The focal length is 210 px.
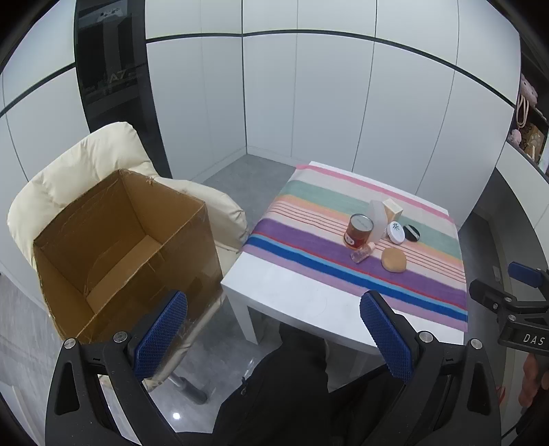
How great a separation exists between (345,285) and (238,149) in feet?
4.881

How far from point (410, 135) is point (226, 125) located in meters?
1.212

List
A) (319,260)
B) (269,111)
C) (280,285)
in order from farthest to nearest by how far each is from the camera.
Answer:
1. (269,111)
2. (319,260)
3. (280,285)

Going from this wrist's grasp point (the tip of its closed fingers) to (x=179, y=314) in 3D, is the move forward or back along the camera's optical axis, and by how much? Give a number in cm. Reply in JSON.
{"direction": "back", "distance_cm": 3.4}

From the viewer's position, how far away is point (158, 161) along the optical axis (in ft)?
3.334

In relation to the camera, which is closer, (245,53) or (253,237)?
(253,237)

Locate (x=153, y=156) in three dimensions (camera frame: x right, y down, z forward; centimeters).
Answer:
(-65.6, -41.2, 97.7)

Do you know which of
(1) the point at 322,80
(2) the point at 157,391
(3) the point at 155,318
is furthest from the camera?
(1) the point at 322,80

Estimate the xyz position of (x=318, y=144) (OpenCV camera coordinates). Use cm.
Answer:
(30.5, -58.8, 131.7)

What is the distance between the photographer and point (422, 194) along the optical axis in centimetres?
109.9

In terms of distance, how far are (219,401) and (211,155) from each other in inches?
55.91

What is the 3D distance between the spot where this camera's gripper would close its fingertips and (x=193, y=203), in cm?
21.3

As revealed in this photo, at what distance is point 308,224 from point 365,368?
0.646m

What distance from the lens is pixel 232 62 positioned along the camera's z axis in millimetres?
1068

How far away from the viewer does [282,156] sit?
5.061ft

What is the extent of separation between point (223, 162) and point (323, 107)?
82.8cm

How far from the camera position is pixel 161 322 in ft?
0.255

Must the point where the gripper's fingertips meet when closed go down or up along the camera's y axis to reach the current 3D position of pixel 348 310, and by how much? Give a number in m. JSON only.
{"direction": "down", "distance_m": 0.109}

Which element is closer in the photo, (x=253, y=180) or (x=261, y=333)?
(x=261, y=333)

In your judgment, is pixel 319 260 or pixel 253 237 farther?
pixel 253 237

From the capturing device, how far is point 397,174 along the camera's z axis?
1127mm

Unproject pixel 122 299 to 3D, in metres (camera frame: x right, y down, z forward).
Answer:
(-0.169, 0.076, 0.184)

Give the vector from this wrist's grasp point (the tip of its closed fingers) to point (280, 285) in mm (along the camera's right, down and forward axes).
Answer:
(14, 65, 254)

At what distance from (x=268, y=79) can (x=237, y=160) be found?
2.285 feet

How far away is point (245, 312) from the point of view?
1.480 ft

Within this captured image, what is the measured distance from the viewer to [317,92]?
1.067 metres

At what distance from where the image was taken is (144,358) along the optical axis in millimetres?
59
